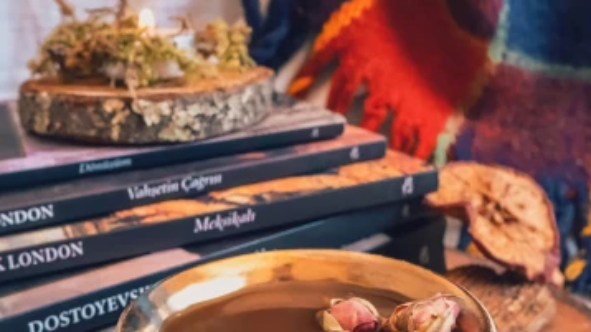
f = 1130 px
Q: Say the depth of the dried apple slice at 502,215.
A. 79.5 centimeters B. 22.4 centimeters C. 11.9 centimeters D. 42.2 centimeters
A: D. 42.2 centimeters
